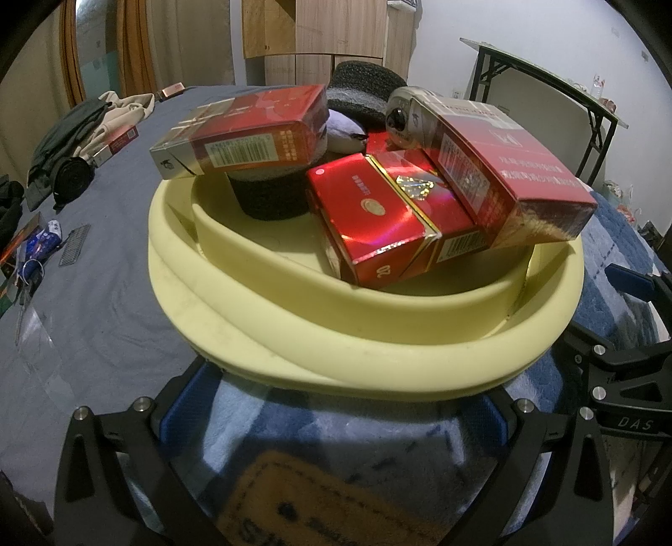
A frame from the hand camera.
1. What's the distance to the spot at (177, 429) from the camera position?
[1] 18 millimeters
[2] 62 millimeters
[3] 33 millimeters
2
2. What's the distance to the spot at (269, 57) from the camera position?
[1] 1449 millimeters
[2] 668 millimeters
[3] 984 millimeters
1
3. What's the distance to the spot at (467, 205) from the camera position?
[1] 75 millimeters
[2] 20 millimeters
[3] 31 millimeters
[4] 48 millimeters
1
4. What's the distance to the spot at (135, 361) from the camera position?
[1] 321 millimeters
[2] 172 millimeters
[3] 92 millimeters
3
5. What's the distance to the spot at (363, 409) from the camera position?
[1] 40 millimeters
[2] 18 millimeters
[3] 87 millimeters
3
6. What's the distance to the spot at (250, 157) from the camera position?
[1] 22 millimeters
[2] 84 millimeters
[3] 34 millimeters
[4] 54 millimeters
2
